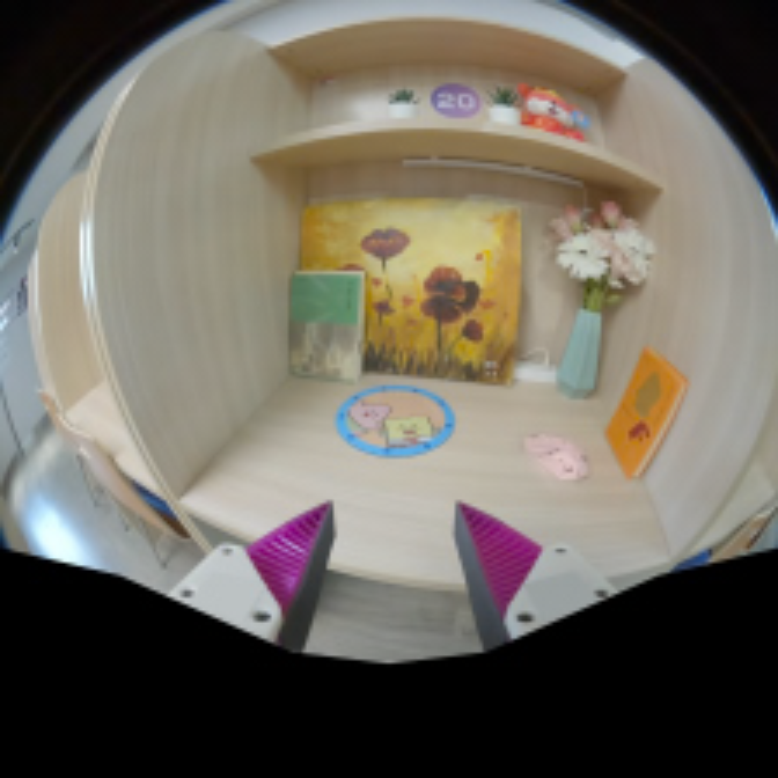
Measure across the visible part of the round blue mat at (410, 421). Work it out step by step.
Actual size ≈ 20.8 cm
Edge pixels: (338, 421), (453, 421)
Size in pixels = 453 − 338 = 115 px
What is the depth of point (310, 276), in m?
0.623
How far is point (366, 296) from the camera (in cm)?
65.3
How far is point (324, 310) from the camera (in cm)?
63.8
